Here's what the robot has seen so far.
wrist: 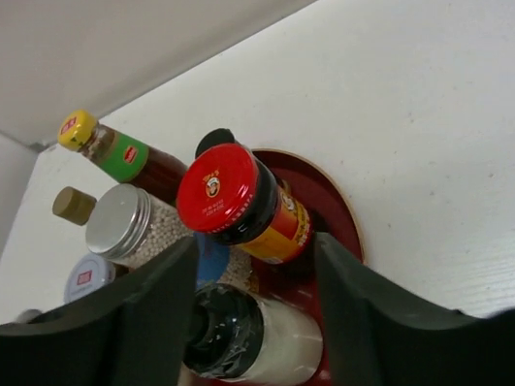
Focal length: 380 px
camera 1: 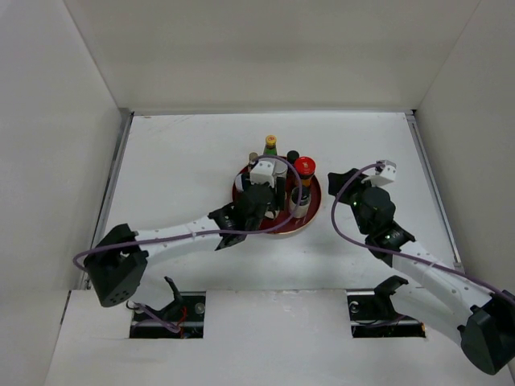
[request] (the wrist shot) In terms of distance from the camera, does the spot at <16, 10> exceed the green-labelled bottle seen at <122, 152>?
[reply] Yes
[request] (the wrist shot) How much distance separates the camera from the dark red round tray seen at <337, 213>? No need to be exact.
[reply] 351 millimetres
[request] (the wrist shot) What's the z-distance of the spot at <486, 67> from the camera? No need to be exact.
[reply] 333 millimetres
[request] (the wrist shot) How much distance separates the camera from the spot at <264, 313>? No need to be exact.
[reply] 251 millimetres
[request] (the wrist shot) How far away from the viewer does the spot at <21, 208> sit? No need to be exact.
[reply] 774 millimetres
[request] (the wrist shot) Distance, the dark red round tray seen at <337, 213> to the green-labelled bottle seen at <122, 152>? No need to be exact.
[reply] 195 millimetres
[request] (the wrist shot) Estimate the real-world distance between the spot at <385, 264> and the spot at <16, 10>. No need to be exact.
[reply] 633 millimetres
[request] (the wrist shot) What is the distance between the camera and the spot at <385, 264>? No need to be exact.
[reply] 310 millimetres
